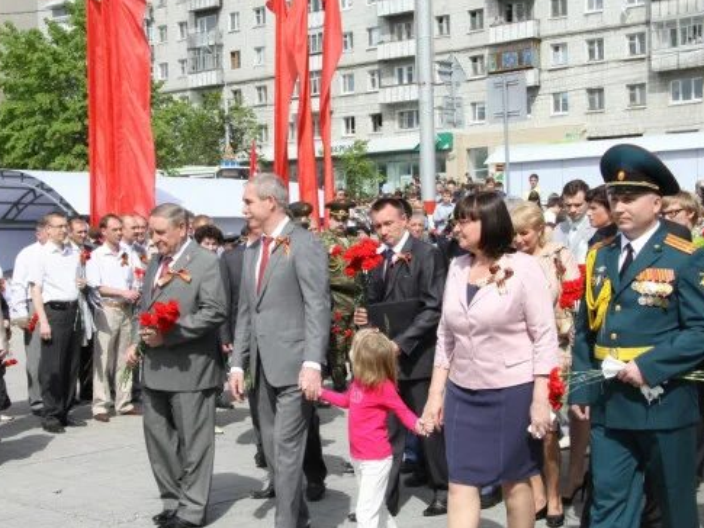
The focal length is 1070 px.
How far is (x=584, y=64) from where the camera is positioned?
180 feet

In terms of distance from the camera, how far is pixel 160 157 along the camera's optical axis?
40.6m

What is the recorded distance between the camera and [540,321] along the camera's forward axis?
5178 millimetres

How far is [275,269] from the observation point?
643 centimetres

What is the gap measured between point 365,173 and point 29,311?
44594 mm

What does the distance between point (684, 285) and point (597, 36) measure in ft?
171

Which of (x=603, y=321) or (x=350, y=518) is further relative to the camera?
(x=350, y=518)

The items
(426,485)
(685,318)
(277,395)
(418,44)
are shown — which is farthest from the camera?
(418,44)

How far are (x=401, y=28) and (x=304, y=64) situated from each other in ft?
154

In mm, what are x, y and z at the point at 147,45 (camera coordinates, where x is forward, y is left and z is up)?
(16127, 3087, 3295)

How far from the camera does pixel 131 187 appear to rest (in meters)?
15.8

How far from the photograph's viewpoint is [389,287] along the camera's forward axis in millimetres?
7246

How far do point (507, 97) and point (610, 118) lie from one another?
4131 cm

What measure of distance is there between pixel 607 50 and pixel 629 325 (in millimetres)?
51709

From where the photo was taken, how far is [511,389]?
514 cm

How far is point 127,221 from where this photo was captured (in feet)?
38.3

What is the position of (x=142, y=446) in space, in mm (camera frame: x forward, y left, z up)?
(9936, 1941, -1692)

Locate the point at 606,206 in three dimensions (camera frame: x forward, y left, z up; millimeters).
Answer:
(6797, -1616, 365)

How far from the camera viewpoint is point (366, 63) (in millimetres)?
63420

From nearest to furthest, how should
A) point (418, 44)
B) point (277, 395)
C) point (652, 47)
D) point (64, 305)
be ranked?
1. point (277, 395)
2. point (64, 305)
3. point (418, 44)
4. point (652, 47)

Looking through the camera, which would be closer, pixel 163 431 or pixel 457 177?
pixel 163 431

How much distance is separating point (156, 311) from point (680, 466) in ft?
11.4

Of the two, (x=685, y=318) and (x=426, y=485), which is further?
(x=426, y=485)
